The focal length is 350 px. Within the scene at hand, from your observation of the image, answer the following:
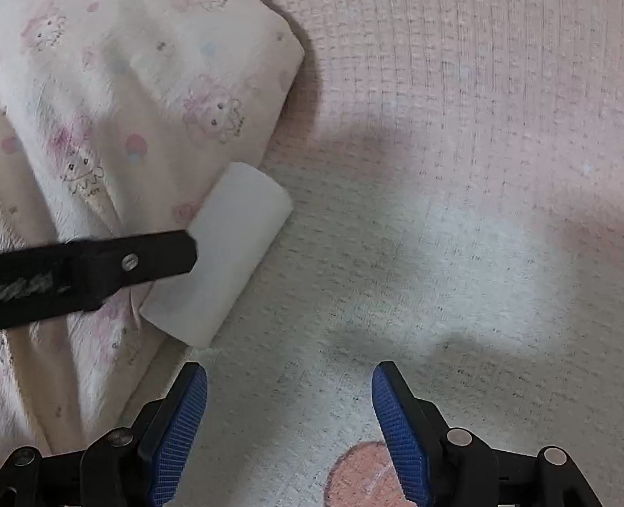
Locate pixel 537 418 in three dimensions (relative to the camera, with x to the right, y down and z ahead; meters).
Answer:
(0.086, 0.059, 0.101)

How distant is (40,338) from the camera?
4.75 inches

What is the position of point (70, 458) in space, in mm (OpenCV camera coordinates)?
(-59, 50, 60)

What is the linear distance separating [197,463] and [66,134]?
7.11 inches

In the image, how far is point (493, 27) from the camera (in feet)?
0.405

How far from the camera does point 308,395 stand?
6.14 inches

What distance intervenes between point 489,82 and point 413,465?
147 millimetres

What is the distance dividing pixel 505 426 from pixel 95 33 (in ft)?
0.816

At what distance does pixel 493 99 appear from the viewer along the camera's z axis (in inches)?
4.94

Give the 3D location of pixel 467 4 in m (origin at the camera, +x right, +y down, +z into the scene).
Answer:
(0.075, -0.117, 0.122)

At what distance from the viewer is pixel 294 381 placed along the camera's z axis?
0.529 ft

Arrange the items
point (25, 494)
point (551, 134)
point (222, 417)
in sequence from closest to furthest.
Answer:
1. point (25, 494)
2. point (551, 134)
3. point (222, 417)

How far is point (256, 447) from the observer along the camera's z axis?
0.498 ft

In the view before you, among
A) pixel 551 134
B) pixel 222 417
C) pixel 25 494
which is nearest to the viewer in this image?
pixel 25 494

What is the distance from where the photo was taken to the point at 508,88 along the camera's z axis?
0.410ft

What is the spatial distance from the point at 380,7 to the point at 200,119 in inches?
3.88

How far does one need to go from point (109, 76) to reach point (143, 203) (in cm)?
6.7

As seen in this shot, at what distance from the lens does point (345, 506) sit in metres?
0.127

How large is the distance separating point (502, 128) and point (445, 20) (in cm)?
5.7

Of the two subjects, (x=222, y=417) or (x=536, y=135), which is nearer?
(x=536, y=135)

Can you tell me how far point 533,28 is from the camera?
0.393ft

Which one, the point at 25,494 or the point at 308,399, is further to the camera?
the point at 308,399

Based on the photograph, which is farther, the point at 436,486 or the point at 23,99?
the point at 23,99
